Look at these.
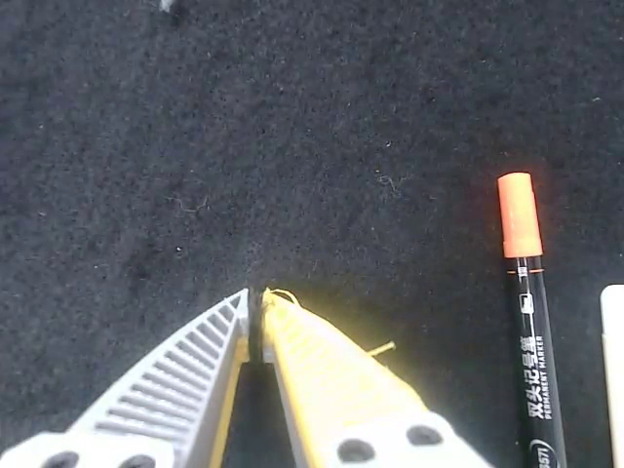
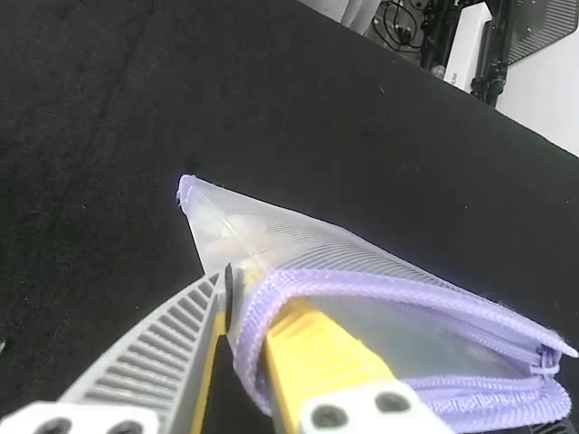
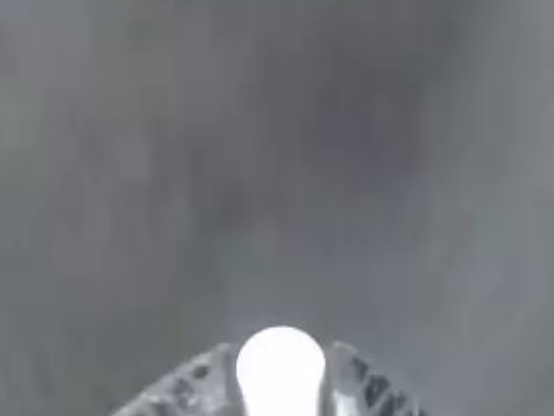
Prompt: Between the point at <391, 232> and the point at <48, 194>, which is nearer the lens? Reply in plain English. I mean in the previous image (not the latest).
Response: Comparing the point at <48, 194> with the point at <391, 232>, the nearer to the camera is the point at <48, 194>.

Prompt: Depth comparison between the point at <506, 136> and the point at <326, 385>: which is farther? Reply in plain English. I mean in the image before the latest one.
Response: Comparing the point at <506, 136> with the point at <326, 385>, the object at greater depth is the point at <506, 136>.

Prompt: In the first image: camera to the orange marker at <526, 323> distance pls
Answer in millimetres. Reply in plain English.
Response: The depth of the orange marker at <526, 323> is 138 millimeters.

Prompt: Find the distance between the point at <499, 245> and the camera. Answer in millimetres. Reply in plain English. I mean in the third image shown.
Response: The camera's distance to the point at <499, 245> comes out to 229 millimeters.

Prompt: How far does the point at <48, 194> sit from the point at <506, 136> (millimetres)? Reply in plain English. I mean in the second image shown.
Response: The segment joining the point at <506, 136> and the point at <48, 194> has a length of 407 millimeters.

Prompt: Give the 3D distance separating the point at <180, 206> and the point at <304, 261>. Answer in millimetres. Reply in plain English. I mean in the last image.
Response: The point at <304, 261> lies at a distance from the point at <180, 206> of about 35 millimeters.

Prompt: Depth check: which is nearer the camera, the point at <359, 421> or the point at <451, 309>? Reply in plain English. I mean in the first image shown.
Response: Between the point at <359, 421> and the point at <451, 309>, the lens is nearest to the point at <359, 421>.

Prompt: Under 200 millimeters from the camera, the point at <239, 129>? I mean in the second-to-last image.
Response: Nope

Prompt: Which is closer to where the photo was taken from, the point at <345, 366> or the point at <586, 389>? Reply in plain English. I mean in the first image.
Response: Checking the point at <345, 366> against the point at <586, 389>, the one with less depth is the point at <345, 366>.

